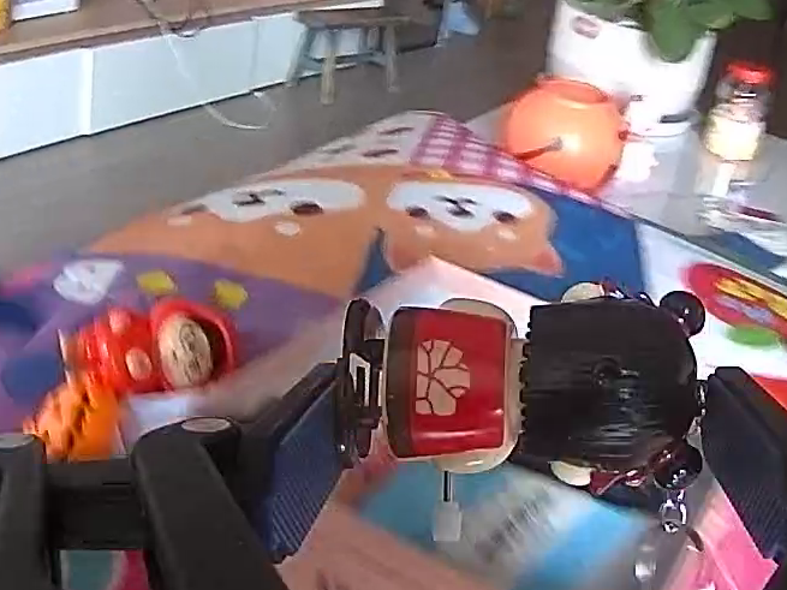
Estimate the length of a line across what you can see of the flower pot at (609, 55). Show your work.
True size ≈ 24.8 cm
Edges: (548, 54), (702, 90)
Size in pixels = sqrt((702 - 548)^2 + (90 - 54)^2) = 158 px
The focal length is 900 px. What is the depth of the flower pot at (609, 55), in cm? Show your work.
Distance = focal length * true size / size in pixels = 900 * 24.8 / 158 = 141.3 cm
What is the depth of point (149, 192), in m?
1.719
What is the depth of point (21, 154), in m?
1.717
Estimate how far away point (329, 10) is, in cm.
246.0
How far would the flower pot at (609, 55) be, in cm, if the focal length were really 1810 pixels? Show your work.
Distance = focal length * true size / size in pixels = 1810 * 24.8 / 158 = 284.1 cm
